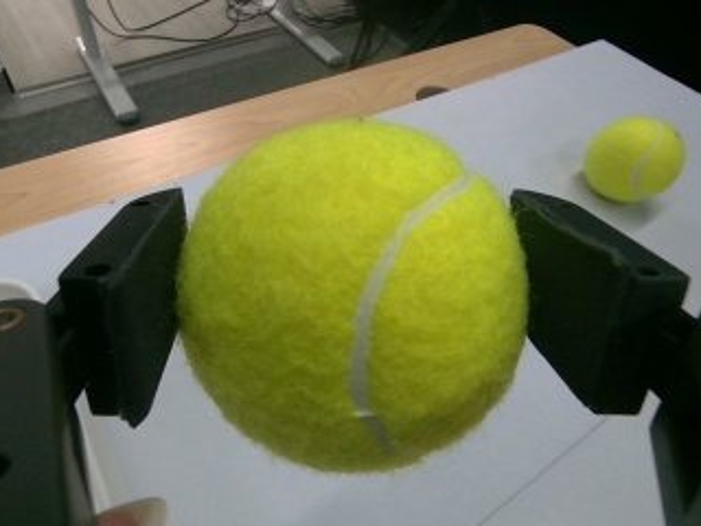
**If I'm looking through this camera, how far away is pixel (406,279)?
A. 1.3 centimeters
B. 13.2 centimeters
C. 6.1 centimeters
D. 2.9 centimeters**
C

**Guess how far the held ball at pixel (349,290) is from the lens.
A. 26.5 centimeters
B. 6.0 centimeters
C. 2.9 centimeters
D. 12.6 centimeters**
B

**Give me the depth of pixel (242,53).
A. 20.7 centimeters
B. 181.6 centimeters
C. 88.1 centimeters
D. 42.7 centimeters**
B

